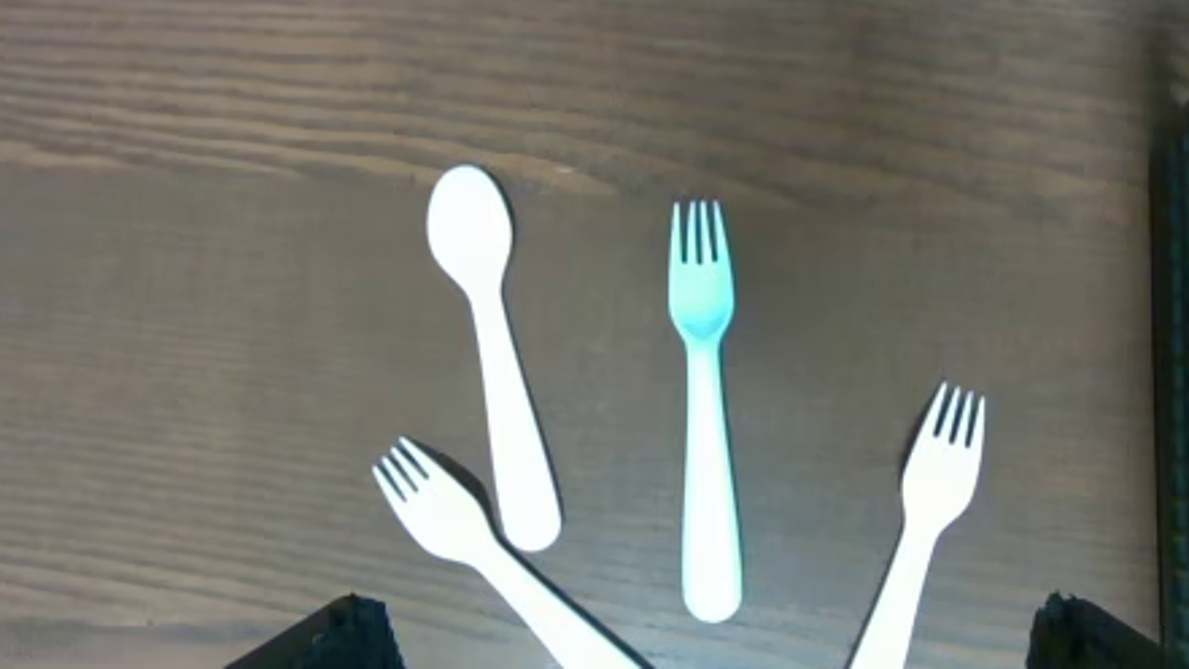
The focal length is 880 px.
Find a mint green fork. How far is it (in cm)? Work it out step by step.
Pixel: (699, 298)
Edge pixels: (698, 200), (710, 621)
Apparent span = √((710 − 698)² + (621 − 200)²) = 421 px
True span ≈ 16.4 cm
Distance from the camera = focal length × true span / apparent span = 880 × 16.4 / 421 = 34.3 cm
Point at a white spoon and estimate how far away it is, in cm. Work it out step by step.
Pixel: (465, 214)
Edge pixels: (459, 169), (524, 549)
Apparent span = √((524 − 459)² + (549 − 169)²) = 386 px
True span ≈ 15.8 cm
Distance from the camera = focal length × true span / apparent span = 880 × 15.8 / 386 = 36.0 cm
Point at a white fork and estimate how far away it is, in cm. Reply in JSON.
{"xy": [944, 459], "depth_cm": 33.0}
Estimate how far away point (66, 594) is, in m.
0.346
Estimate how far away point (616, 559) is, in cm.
33.7
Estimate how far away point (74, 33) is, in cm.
39.1
